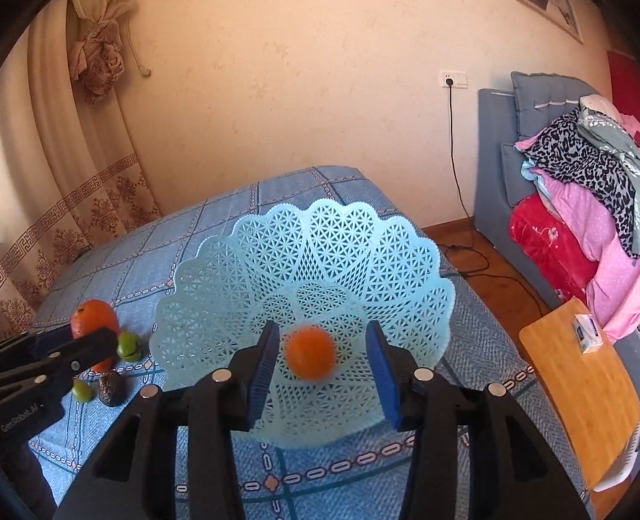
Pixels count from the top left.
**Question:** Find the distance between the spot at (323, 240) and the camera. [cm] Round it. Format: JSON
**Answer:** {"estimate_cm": 25}

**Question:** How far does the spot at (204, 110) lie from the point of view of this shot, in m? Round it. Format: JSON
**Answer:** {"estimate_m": 0.84}

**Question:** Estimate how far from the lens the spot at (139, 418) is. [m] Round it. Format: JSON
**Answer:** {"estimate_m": 0.05}

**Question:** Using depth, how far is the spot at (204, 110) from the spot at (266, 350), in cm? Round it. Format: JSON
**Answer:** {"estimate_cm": 110}

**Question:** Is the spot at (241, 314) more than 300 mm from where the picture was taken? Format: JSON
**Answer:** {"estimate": false}

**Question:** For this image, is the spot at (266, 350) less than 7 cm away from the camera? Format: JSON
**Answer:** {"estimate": false}

